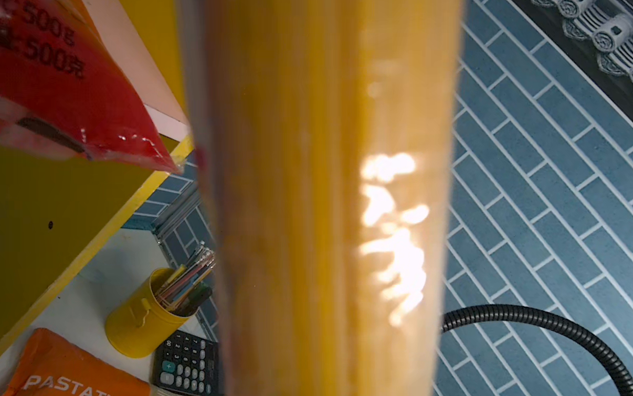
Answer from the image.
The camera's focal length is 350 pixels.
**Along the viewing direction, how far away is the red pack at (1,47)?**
0.097 metres

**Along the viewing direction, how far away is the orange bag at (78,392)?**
0.420 metres

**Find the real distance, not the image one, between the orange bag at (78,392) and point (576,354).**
0.727 metres

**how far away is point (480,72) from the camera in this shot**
0.660 metres

